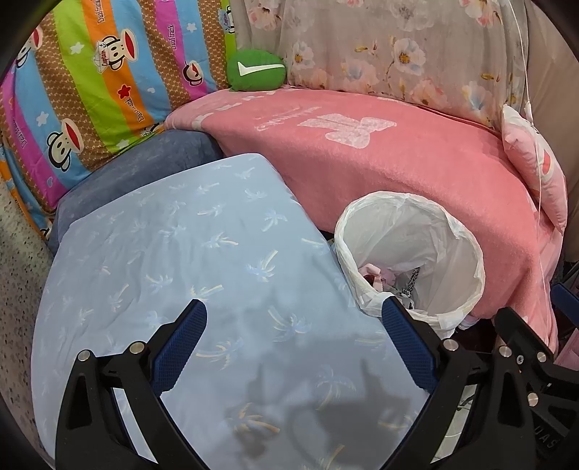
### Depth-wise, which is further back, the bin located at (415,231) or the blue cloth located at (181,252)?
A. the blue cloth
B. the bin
B. the bin

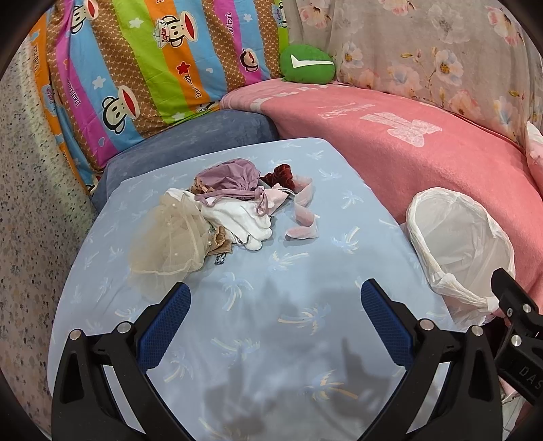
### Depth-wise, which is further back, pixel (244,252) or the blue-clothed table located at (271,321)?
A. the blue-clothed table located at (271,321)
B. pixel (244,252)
B. pixel (244,252)

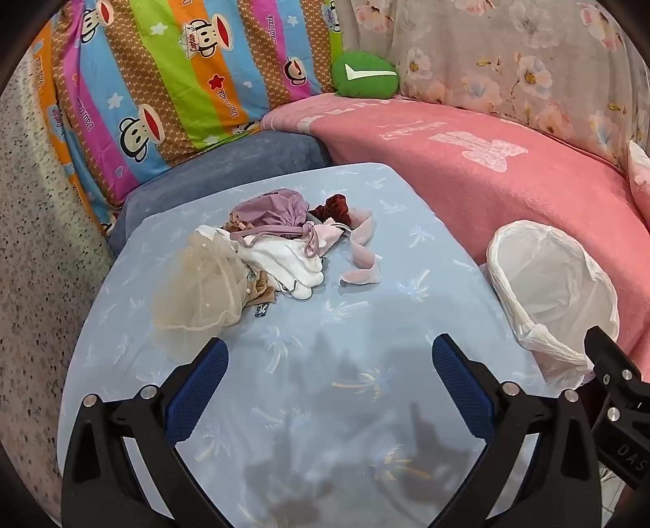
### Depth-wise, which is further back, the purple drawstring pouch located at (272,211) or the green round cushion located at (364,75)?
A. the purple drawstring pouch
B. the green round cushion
B. the green round cushion

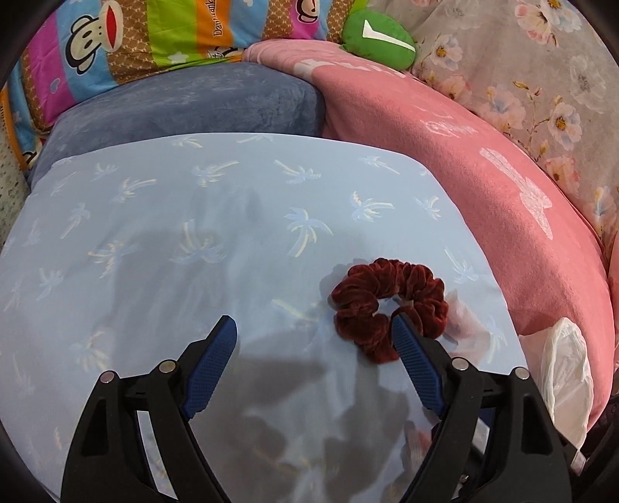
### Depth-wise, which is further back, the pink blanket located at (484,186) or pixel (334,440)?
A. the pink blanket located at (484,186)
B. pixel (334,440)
A. the pink blanket located at (484,186)

